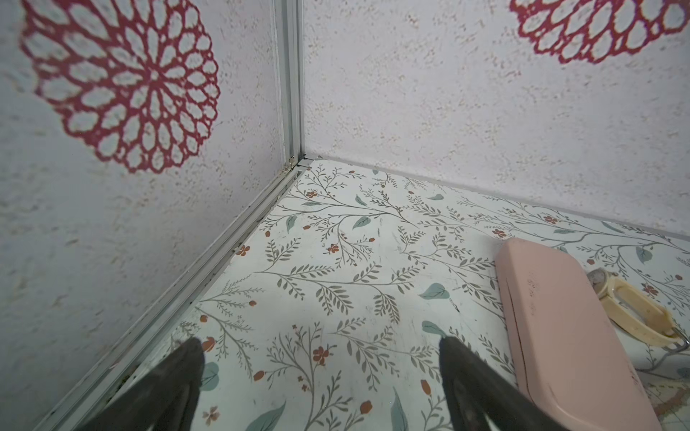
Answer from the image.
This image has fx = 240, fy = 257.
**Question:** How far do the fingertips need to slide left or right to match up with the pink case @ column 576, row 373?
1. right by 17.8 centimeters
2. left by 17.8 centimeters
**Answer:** 1. right by 17.8 centimeters

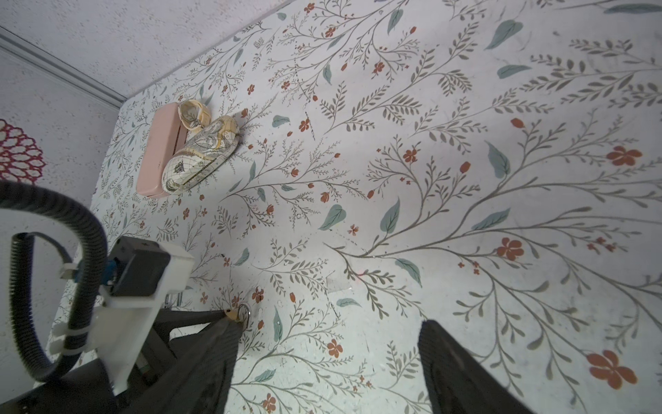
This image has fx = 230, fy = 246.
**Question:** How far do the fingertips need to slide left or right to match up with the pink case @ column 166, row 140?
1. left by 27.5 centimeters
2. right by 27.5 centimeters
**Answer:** 1. left by 27.5 centimeters

